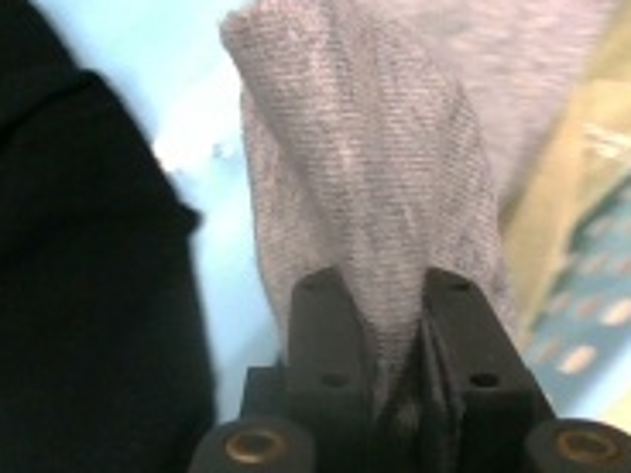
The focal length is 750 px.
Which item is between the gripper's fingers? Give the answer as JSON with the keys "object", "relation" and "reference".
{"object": "greyish knitted fabric", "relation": "between", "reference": "gripper fingers"}
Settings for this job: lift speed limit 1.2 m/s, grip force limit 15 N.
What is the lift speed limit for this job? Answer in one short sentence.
The lift speed limit is 1.2 m/s.
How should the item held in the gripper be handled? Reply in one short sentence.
Keep a firm but gentle grip on the fabric so it doesn't slip or snag.
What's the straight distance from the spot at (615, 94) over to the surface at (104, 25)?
0.151 m
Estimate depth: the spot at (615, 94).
0.216 m
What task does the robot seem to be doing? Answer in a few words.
Picking up a piece of fabric
